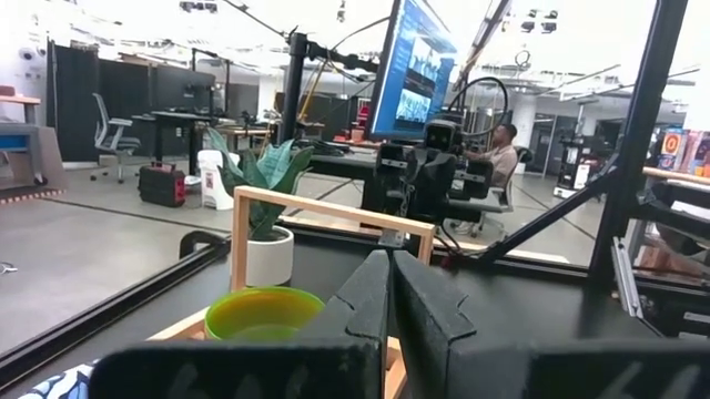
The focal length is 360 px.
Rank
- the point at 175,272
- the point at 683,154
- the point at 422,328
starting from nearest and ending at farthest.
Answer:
the point at 422,328 → the point at 175,272 → the point at 683,154

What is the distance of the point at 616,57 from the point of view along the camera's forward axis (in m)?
3.63

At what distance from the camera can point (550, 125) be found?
402.3 centimetres

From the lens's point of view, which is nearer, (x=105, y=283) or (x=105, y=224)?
(x=105, y=283)

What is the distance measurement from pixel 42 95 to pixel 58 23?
0.89 metres

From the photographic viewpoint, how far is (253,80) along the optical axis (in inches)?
177.00

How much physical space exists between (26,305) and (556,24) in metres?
4.81

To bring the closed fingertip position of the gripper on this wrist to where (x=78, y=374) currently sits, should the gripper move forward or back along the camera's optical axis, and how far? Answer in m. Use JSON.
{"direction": "forward", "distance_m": 0.140}

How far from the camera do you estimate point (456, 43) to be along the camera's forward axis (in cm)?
143.7

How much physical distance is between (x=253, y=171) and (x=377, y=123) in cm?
58.8

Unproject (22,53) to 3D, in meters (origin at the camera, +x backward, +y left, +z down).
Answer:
(-4.129, 3.884, -1.733)

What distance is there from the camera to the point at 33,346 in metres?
0.35

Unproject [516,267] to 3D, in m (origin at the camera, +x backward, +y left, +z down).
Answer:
(-0.731, -0.323, 0.132)

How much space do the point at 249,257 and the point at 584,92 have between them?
439.8 cm

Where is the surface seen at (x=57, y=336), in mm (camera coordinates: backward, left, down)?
(-370, 313, 139)

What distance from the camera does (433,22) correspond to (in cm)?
118.4

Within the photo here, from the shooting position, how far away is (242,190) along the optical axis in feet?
1.47

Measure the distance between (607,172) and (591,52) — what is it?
3863 millimetres

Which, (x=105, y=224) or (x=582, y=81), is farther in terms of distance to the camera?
(x=582, y=81)

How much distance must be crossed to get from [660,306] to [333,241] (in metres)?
0.66

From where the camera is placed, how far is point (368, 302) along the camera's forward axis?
71mm

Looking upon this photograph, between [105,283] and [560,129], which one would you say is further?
[560,129]

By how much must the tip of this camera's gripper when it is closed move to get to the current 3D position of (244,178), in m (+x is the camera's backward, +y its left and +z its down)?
(-0.436, 0.183, -0.056)

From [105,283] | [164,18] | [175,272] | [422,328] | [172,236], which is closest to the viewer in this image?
[422,328]

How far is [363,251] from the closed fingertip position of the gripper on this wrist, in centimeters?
65.2

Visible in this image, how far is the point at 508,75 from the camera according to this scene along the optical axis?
3.92 m

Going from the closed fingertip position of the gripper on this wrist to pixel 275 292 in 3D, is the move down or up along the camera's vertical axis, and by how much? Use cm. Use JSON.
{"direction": "down", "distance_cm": 7.9}
